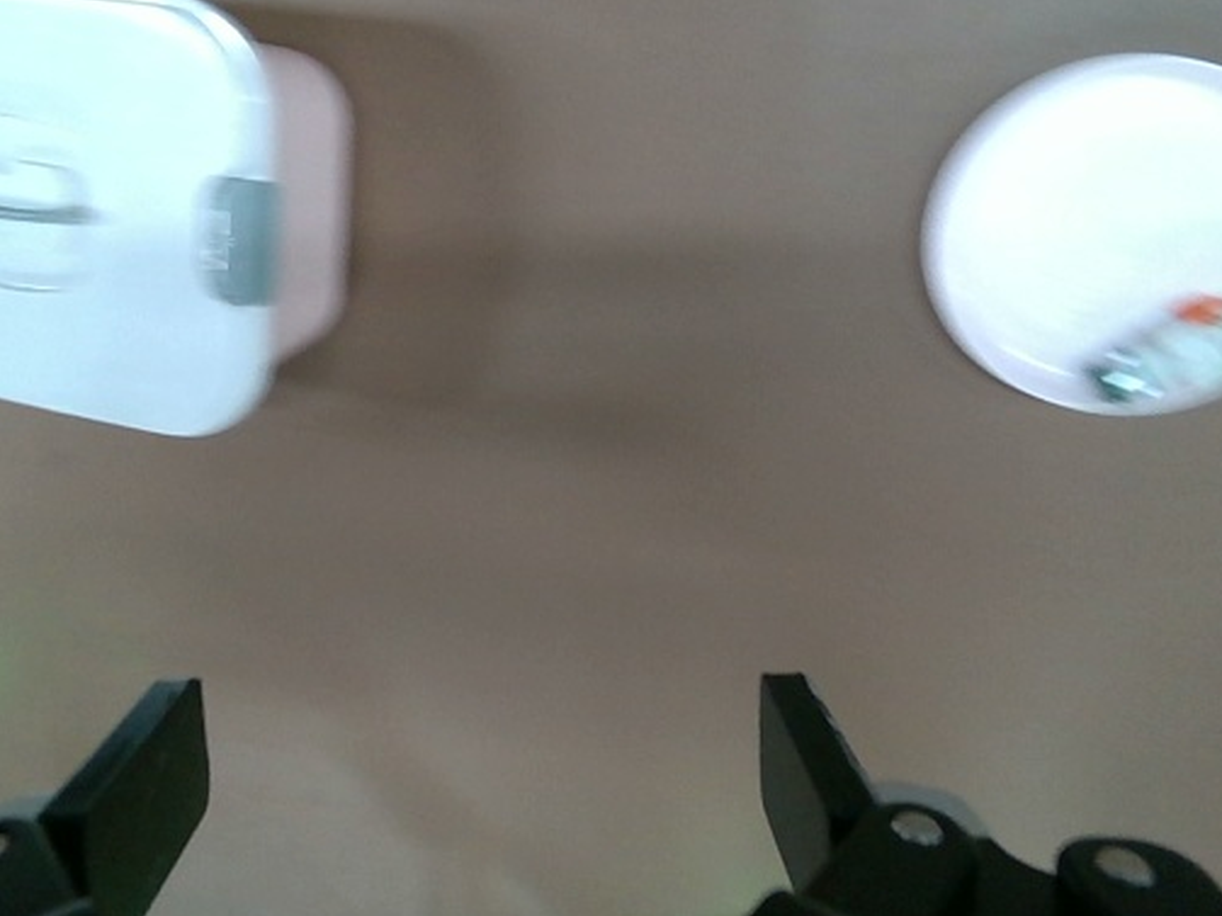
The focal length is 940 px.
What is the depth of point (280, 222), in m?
0.514
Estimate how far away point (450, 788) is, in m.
0.722
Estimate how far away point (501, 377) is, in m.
0.626
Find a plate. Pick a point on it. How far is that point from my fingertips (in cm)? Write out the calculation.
Where the fingertips would meet: at (483, 691), depth ≈ 16.4 cm
Plate: at (1118, 224), depth ≈ 49.1 cm
Forward = object depth − fingertip depth = 49.1 − 16.4 = 32.7 cm
Right of the fingertips ≈ 31.3 cm
Down from the fingertips ≈ -12.5 cm
Total distance = √(forward² + right² + down²) = √(32.7² + 31.3² + (-12.5)²) = 47.0 cm
